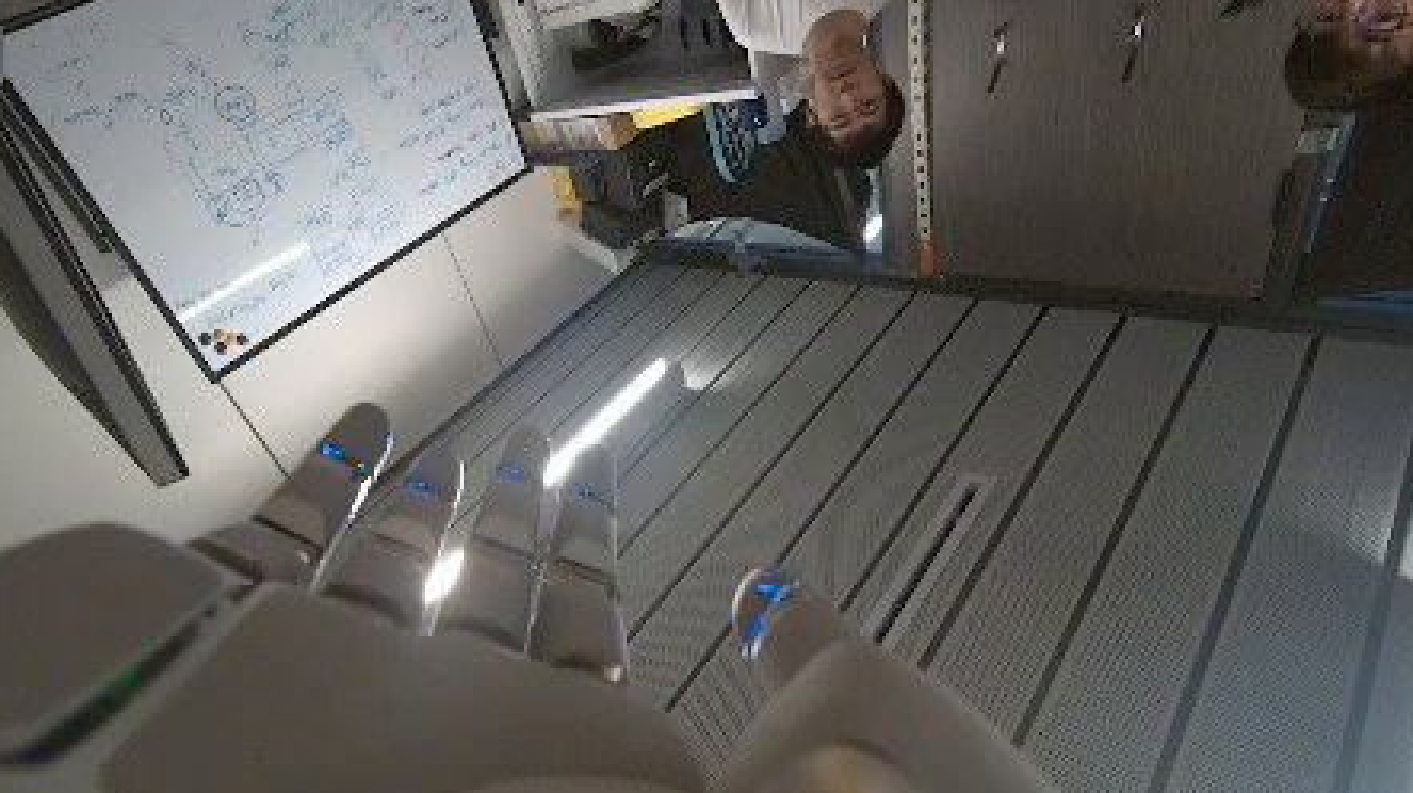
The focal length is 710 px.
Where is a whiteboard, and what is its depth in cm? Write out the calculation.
Pixel: (260, 107)
Opposite edges: (93, 213), (492, 59)
Size in pixels = √((492 − 93)² + (213 − 59)²) = 428 px
Real size ≈ 109.8 cm
Distance = focal length × real size / size in pixels = 710 × 109.8 / 428 = 182.1 cm
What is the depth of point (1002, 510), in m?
1.590
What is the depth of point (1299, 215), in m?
1.533
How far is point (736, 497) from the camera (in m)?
1.871
